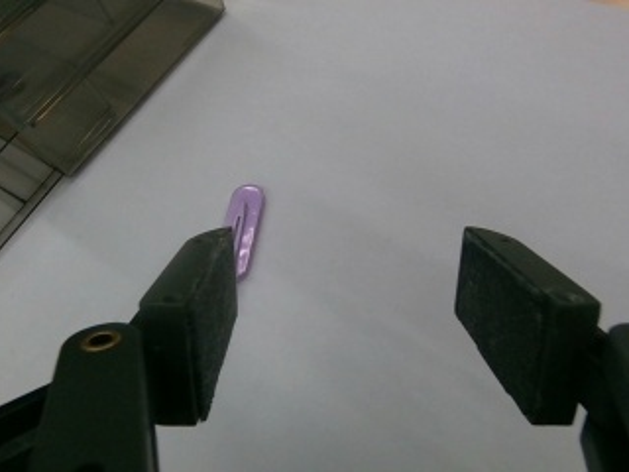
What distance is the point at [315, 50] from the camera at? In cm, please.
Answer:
About 23 cm.
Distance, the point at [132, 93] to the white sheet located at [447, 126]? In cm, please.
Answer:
About 16 cm.
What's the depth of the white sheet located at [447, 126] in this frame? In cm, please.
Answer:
About 20 cm.
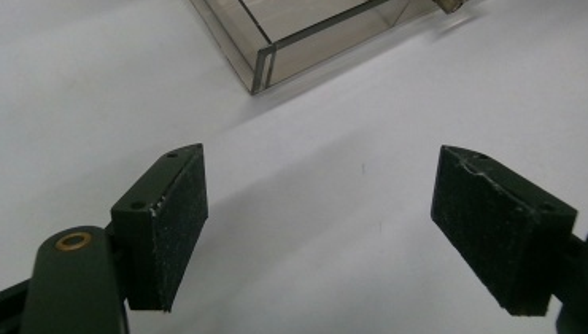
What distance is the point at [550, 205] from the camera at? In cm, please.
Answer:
About 7 cm.
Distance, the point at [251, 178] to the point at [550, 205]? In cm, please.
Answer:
About 9 cm.
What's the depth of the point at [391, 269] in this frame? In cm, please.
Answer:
About 13 cm.
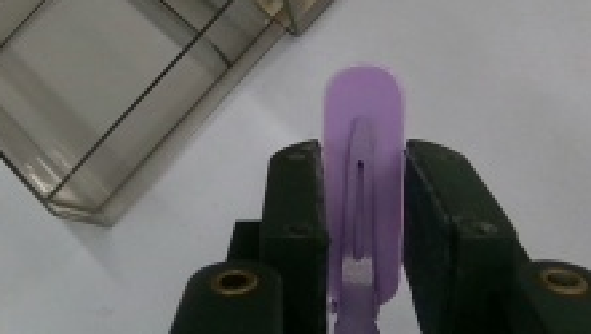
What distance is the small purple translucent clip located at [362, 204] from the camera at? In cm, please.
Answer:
About 9 cm.
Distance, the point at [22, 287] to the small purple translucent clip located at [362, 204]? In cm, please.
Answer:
About 14 cm.
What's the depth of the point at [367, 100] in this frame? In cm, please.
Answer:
About 9 cm.
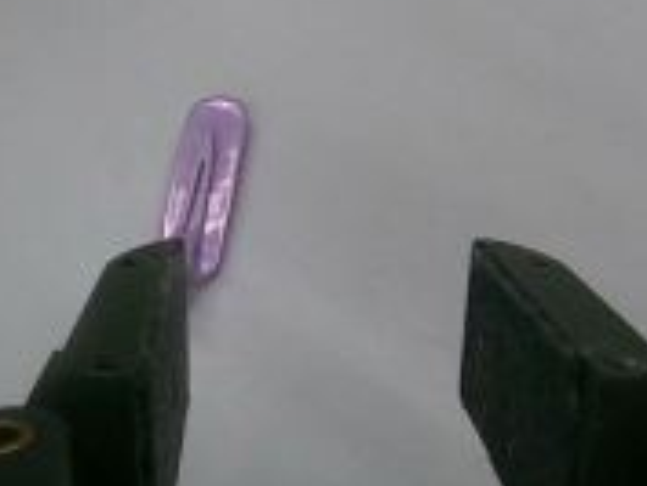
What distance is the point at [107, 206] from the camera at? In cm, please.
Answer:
About 18 cm.
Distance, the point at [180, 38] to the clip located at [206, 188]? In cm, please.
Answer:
About 4 cm.
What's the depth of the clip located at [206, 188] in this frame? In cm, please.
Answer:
About 18 cm.
